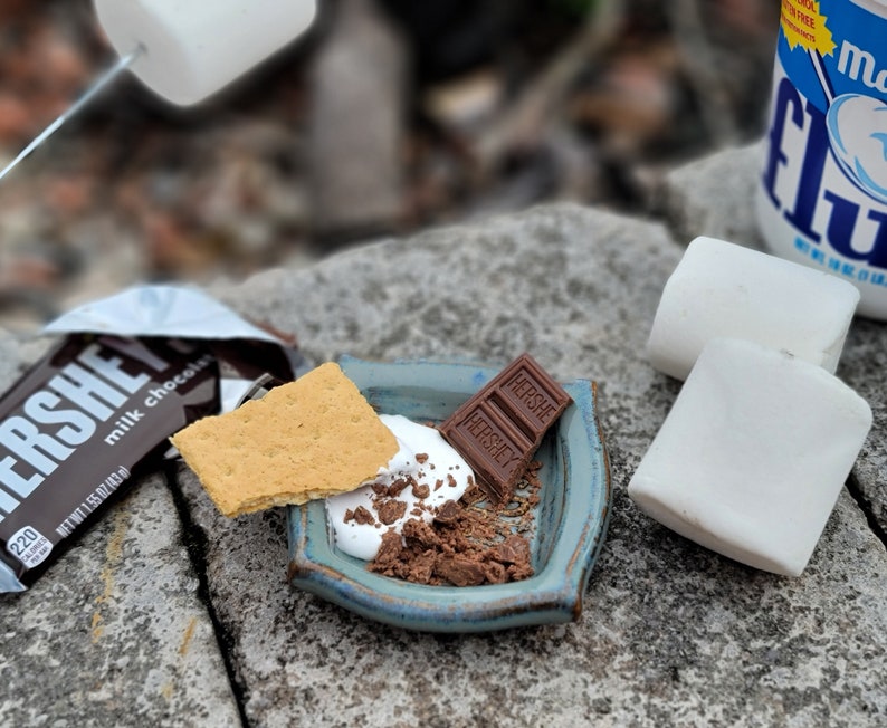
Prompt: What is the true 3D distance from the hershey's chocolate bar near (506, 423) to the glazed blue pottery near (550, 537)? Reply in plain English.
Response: It comes to 0.039 m.

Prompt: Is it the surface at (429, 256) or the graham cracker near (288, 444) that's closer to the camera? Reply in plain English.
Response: The graham cracker near (288, 444) is nearer the lens.

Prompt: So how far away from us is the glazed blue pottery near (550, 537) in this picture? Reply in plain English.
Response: The camera is 0.470 m from the glazed blue pottery near (550, 537).

